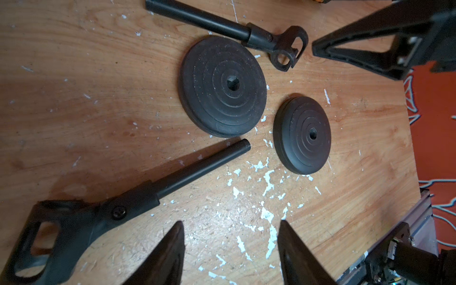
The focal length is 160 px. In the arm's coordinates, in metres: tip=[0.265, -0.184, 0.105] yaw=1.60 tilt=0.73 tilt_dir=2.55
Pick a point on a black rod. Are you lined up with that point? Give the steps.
Black rod: at (184, 176)
Where the gripper would land if it went straight down: (192, 195)
Error right in the picture ≈ -0.013 m
Error up in the picture ≈ 0.022 m
Picture right, in the arm's axes = (cos(yaw), sin(yaw)) = (cos(1.60), sin(1.60)) = (-0.029, 1.000)
Picture up, in the arm's axes = (-sin(yaw), cos(yaw)) = (-1.000, -0.029)
Move = error right × picture right + error up × picture up = -0.013 × (-0.029, 1.000) + 0.022 × (-1.000, -0.029) = (-0.022, -0.014) m
New position = tip + move = (0.265, -0.184) + (-0.022, -0.014) = (0.243, -0.198) m
Distance to move = √((-0.022)² + (-0.014)²) = 0.026 m
Lined up (within 0.02 m)? 0.026 ≥ 0.02, so no
